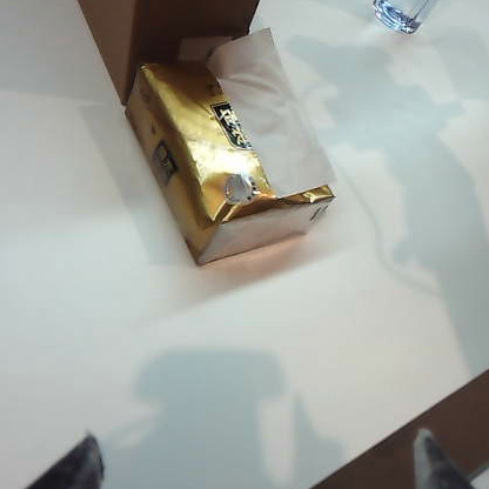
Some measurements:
For the tissue pack at x=223, y=160, what's the left/right correction for the gripper? Roughly is fine.

Left by 5 centimetres

Along the approach vector, what's the offset from the TCP to the tissue pack at x=223, y=160? Roughly is fine.

27 centimetres

